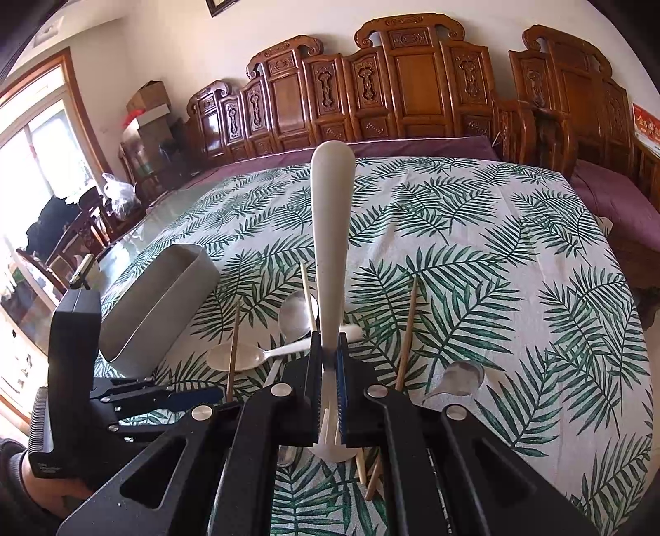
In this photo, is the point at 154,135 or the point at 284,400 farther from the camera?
the point at 154,135

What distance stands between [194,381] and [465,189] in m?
0.466

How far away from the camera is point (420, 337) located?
0.205 metres

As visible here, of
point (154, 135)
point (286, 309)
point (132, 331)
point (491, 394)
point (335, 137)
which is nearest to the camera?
point (491, 394)

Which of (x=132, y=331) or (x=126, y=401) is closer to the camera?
(x=126, y=401)

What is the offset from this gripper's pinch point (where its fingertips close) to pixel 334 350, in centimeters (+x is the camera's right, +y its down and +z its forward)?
(0.1, -0.5, -2.2)

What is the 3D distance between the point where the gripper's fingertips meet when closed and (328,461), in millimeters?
97

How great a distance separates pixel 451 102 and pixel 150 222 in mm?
1294

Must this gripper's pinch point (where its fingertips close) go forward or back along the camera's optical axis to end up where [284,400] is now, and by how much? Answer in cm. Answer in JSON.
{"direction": "back", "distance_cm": 5.6}

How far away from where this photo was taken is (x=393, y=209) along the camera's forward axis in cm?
35.2

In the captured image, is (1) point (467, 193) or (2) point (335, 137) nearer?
(1) point (467, 193)

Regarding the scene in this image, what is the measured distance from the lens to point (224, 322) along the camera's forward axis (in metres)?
0.278

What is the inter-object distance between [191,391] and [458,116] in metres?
1.228

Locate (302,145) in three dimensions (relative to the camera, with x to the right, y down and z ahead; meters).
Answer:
(-0.145, -0.732, 1.257)

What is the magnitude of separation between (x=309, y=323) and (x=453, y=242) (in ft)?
0.629

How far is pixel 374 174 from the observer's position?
471 mm

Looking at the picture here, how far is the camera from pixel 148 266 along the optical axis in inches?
13.01

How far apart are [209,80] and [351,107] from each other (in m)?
1.132

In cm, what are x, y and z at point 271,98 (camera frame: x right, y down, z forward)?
(-32.6, -103.3, 116.4)

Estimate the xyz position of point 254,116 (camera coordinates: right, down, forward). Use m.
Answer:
(-0.449, -0.984, 1.275)

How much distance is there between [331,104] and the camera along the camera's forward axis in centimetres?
105.7

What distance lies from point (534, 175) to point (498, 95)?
712 mm

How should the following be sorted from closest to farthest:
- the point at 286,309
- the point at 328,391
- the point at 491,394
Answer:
the point at 328,391 → the point at 491,394 → the point at 286,309

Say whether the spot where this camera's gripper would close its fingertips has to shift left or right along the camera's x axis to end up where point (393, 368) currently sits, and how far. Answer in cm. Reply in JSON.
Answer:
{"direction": "right", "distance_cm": 5.1}

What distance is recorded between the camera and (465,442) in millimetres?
51

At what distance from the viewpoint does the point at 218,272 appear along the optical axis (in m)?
0.337

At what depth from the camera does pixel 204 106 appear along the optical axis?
53.91 inches
